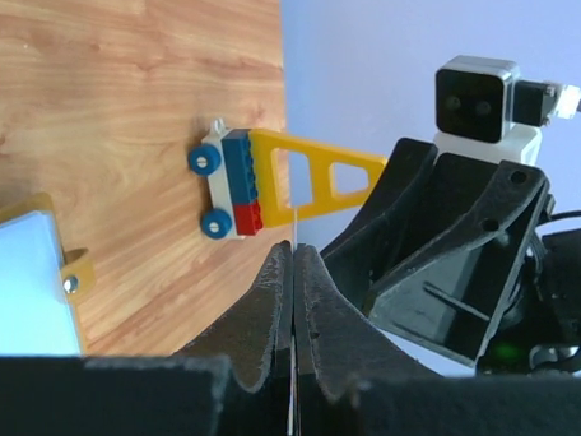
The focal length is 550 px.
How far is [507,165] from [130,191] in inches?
10.28

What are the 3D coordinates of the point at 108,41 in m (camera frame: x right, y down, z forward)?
(-0.124, -0.121, 0.374)

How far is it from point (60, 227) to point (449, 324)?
9.07 inches

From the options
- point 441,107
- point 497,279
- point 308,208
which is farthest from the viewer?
point 308,208

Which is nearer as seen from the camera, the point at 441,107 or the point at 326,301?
the point at 326,301

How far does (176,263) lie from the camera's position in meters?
0.474

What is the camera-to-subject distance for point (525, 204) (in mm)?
255

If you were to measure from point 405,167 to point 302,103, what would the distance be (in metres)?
0.520

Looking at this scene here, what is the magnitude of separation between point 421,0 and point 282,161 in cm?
35.8

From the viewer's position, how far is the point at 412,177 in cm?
28.6

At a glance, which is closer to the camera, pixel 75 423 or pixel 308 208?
pixel 75 423

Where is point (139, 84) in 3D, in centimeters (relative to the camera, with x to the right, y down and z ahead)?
(-11.3, -10.0, 41.2)

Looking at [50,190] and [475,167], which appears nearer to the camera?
[475,167]

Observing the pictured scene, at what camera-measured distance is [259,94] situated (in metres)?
0.654

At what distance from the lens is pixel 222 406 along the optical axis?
0.035m

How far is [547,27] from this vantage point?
0.685 meters

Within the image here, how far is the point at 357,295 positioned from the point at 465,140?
11.8cm

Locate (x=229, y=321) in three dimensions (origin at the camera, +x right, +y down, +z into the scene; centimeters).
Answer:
(-1.0, 1.7, 9.3)

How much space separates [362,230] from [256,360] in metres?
0.186

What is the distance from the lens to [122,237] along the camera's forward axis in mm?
398

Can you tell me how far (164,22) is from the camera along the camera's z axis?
17.53 inches

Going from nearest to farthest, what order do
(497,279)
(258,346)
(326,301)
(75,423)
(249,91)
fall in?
(75,423) < (258,346) < (326,301) < (497,279) < (249,91)

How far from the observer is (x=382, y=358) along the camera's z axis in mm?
77
